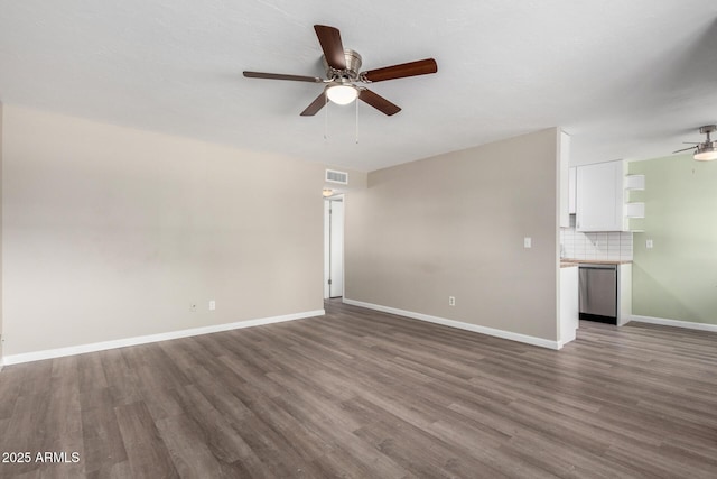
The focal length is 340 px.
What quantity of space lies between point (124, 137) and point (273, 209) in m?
1.96

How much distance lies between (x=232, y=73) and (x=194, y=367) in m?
2.62

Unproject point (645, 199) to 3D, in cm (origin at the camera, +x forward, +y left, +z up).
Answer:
(531, -448, 63)

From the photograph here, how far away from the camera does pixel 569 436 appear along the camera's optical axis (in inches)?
82.7

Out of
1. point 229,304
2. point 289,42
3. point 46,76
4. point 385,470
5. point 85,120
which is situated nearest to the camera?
point 385,470

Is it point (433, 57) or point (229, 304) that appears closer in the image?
point (433, 57)

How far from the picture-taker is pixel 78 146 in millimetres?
3607

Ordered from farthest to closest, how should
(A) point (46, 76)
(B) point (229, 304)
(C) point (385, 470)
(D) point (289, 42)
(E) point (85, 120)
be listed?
(B) point (229, 304) > (E) point (85, 120) > (A) point (46, 76) > (D) point (289, 42) > (C) point (385, 470)

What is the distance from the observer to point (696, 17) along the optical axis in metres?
1.91

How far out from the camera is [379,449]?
1977 millimetres

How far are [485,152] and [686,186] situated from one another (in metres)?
3.13

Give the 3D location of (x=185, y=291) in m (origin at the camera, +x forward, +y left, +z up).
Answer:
(4.27, 2.17, -0.65)

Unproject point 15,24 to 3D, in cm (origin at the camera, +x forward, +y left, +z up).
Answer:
(202, 204, 128)

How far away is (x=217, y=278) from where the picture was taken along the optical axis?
4520 mm

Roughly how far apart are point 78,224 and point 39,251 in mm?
412

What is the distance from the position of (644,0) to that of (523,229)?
265 centimetres

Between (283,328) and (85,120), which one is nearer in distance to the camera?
(85,120)

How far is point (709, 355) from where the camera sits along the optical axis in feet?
12.1

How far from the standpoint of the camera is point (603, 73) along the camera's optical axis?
2570mm

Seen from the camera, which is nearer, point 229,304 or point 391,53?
point 391,53

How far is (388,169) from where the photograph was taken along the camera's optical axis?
5879mm

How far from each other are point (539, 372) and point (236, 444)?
2641 mm

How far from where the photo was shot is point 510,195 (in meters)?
4.27
